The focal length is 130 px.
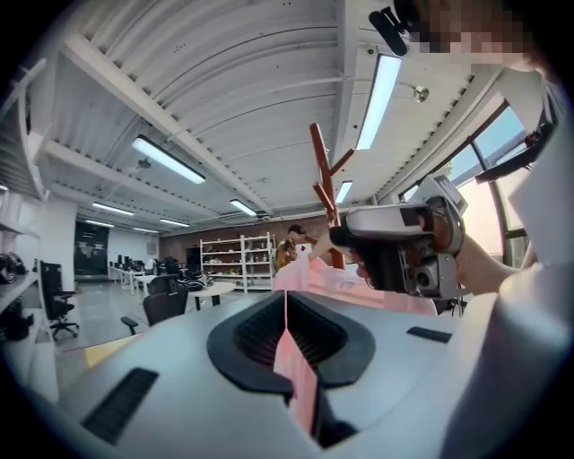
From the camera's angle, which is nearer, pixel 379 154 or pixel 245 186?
pixel 379 154

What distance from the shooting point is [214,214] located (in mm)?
4333

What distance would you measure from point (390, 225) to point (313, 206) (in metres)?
4.622

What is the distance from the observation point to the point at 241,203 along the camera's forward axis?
307.6 centimetres

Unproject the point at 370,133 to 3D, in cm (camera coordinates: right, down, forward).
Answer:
(95.5, -109.7, 123.9)

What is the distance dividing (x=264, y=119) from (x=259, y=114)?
98 millimetres

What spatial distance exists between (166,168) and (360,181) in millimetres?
4360

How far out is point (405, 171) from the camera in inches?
100.21

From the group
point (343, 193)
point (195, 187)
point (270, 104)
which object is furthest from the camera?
point (343, 193)

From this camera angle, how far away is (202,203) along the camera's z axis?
359.0cm

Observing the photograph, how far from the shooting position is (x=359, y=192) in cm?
398.0

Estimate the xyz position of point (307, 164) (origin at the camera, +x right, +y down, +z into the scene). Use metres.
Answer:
(0.365, -1.215, 2.447)

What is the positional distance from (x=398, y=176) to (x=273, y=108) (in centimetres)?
348.0

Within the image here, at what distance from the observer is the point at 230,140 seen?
5.348 feet

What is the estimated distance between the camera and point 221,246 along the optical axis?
4573mm

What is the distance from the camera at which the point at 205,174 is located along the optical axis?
228.8cm

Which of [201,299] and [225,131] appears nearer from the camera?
[225,131]
